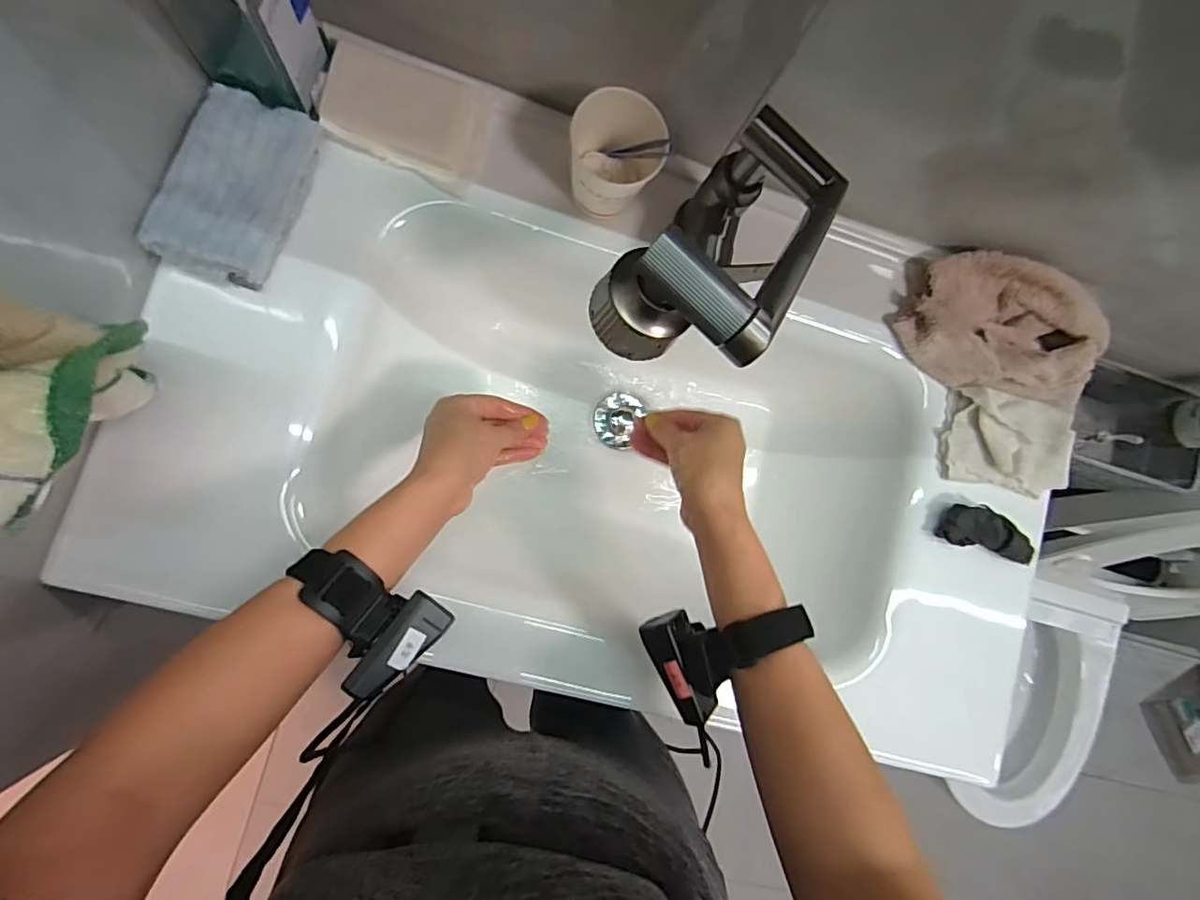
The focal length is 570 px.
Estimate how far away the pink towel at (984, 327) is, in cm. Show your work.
Edges: (890, 314), (1107, 348)
True size ≈ 20.1 cm
Size in the image = √((1107 - 890)² + (348 - 314)²) = 220 px
Distance from the camera = focal length · true size / size in the image = 570 · 20.1 / 220 = 52.1 cm
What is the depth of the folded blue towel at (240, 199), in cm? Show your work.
Edges: (281, 107), (196, 275)
True size ≈ 14.0 cm
Size in the image = √((281 - 196)² + (275 - 107)²) = 188 px
Distance from the camera = focal length · true size / size in the image = 570 · 14.0 / 188 = 42.4 cm
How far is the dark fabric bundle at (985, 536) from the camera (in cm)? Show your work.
Edges: (936, 519), (1034, 547)
True size ≈ 9.3 cm
Size in the image = √((1034 - 936)² + (547 - 519)²) = 102 px
Distance from the camera = focal length · true size / size in the image = 570 · 9.3 / 102 = 52.0 cm
